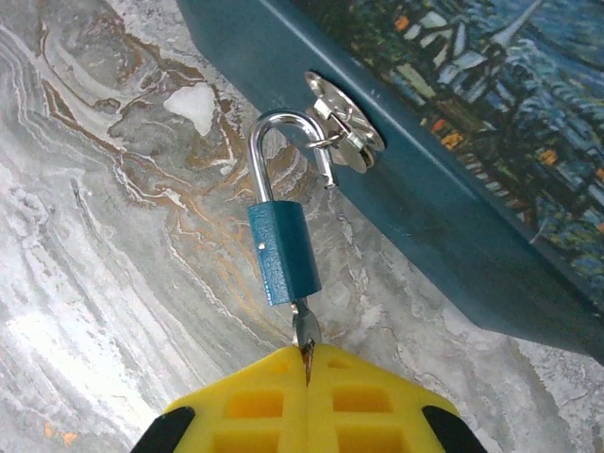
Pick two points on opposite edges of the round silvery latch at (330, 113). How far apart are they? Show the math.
Physical span ≈ 2.6 cm
Edges: (305, 80), (370, 166)
Span in the image = √((370 − 305)² + (166 − 80)²) = 108 px
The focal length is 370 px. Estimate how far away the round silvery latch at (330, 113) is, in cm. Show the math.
Distance from the camera = focal length × physical span / span in the image = 370 × 2.6 / 108 = 8.9 cm
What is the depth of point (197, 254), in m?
0.136
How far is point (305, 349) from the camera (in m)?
0.087
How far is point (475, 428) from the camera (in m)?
0.129
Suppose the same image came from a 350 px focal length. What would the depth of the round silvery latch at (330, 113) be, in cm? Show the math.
Distance from the camera = focal length × physical span / span in the image = 350 × 2.6 / 108 = 8.4 cm
